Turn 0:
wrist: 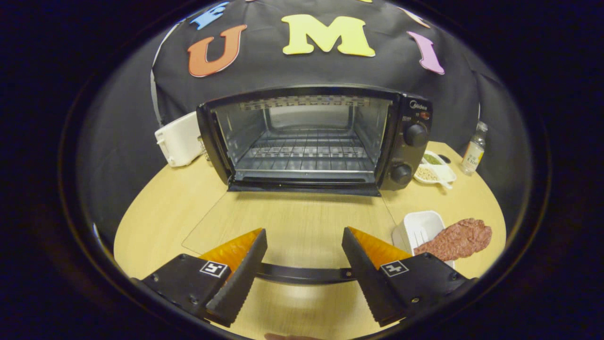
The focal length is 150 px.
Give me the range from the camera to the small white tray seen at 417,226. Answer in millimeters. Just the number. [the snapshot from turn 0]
167
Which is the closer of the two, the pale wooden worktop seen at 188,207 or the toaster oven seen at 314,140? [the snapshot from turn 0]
pale wooden worktop
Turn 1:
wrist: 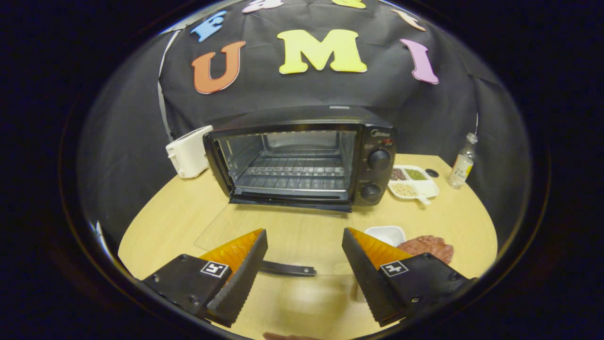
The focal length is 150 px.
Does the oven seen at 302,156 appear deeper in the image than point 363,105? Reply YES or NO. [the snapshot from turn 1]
NO
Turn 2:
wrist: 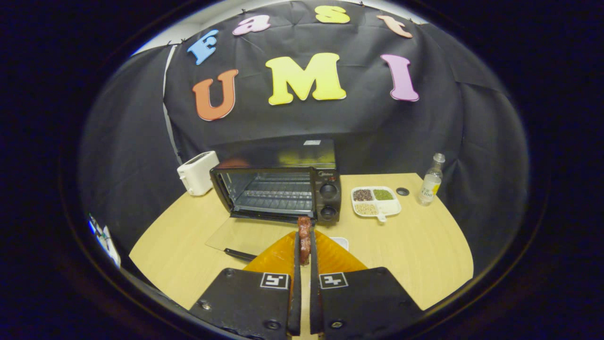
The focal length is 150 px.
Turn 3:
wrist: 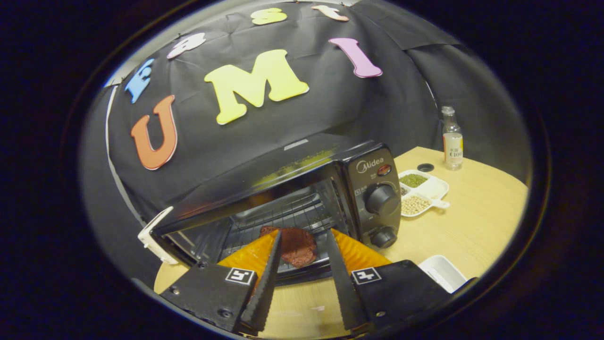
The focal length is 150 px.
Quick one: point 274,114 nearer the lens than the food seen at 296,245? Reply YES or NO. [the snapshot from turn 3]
NO
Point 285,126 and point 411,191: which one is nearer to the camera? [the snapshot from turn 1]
point 285,126
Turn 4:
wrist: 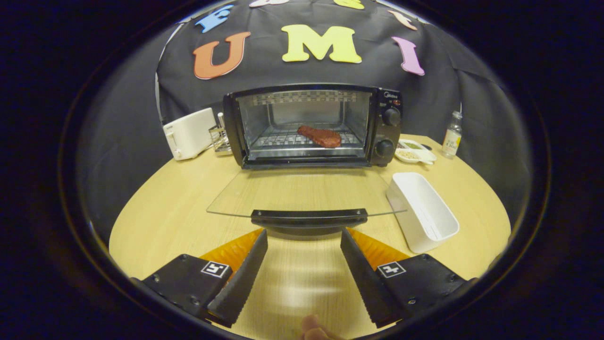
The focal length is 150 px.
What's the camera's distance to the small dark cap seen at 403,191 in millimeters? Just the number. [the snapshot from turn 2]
464
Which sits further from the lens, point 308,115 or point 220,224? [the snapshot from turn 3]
point 308,115
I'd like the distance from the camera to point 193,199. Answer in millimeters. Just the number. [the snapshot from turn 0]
261
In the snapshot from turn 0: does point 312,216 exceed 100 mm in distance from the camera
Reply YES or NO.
YES
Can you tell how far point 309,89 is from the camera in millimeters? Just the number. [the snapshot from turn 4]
219
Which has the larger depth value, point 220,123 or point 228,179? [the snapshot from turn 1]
point 220,123
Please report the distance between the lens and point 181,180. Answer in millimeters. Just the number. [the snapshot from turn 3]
432
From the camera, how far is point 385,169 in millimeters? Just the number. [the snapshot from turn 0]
207
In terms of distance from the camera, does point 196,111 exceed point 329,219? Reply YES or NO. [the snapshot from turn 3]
YES
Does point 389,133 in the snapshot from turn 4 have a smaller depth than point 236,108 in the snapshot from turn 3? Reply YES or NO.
YES
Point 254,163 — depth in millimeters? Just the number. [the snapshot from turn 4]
301
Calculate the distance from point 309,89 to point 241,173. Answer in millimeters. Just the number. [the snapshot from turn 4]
244
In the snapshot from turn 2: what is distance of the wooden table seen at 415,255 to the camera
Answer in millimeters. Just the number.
230
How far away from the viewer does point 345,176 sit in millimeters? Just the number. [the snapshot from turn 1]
306
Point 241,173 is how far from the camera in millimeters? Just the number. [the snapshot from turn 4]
322
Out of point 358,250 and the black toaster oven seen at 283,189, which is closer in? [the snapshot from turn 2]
point 358,250
